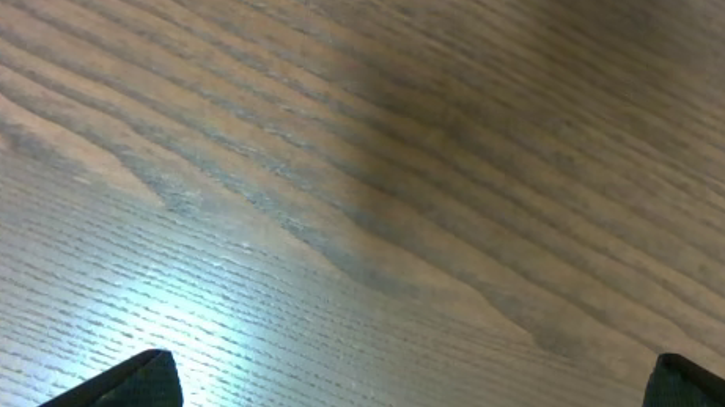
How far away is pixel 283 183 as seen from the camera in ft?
0.675

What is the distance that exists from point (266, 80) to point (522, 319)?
14.3cm

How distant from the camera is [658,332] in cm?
21.3

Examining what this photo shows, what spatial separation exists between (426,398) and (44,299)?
0.507ft

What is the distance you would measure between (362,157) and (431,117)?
0.033 metres

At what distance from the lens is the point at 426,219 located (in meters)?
0.208

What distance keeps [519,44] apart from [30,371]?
0.232 m

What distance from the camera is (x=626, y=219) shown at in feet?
0.691

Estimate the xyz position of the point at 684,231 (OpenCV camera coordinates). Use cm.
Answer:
(14.1, 1.2, 21.1)

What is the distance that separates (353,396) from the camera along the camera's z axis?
211 mm

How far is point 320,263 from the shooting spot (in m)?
0.208

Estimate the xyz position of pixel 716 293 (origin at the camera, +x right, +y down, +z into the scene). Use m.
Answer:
(0.158, 0.040, 0.213)

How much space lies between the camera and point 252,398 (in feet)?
0.688

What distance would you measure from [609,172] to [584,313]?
0.062m

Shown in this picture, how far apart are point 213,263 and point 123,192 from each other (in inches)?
1.70

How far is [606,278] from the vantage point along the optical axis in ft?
0.694

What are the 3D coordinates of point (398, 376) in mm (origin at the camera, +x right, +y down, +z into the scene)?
(15, 71, 211)

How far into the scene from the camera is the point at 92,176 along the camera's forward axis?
8.01 inches
